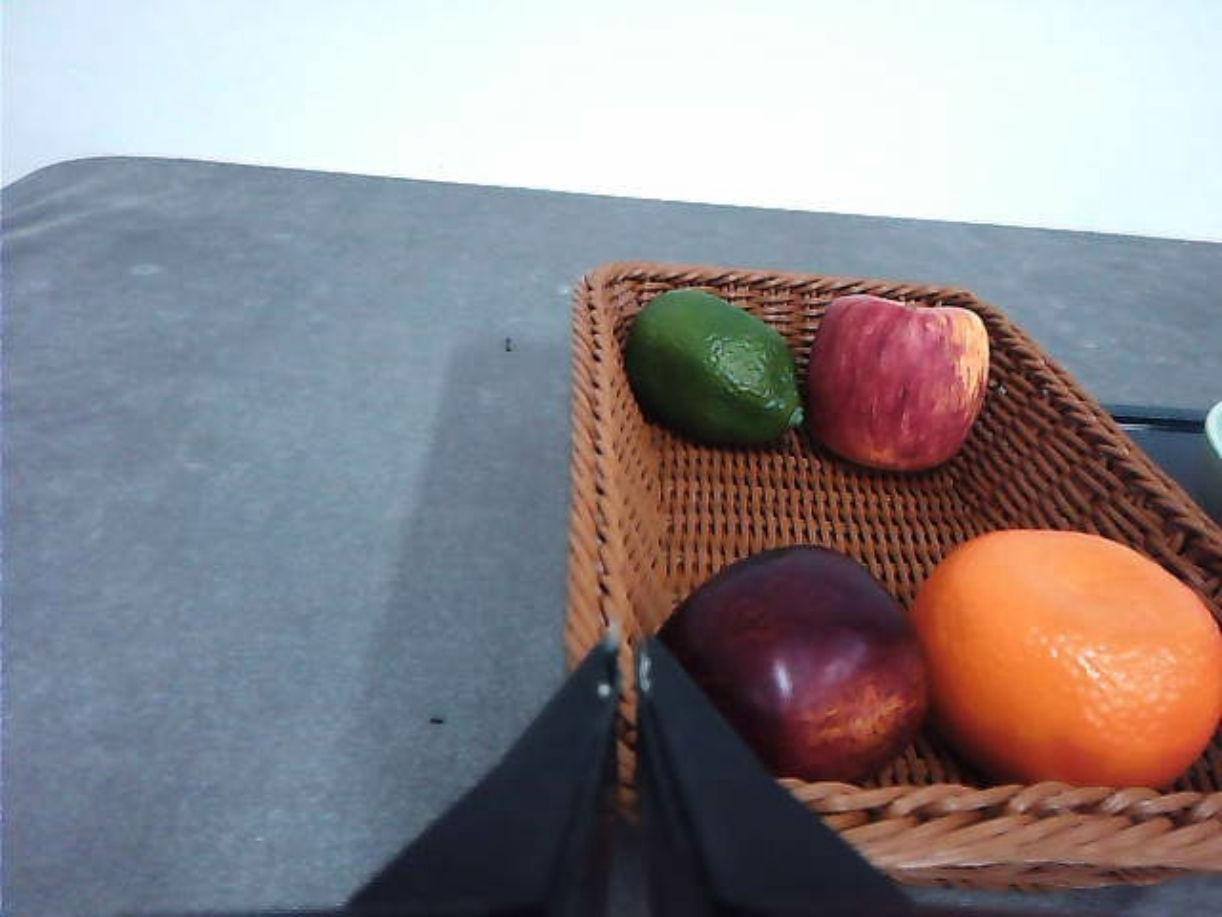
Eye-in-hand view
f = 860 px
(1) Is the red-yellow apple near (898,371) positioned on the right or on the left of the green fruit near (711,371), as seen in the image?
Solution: right
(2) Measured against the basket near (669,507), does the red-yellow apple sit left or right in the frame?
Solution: right
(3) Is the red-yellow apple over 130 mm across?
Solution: no
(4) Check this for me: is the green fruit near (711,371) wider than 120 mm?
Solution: no
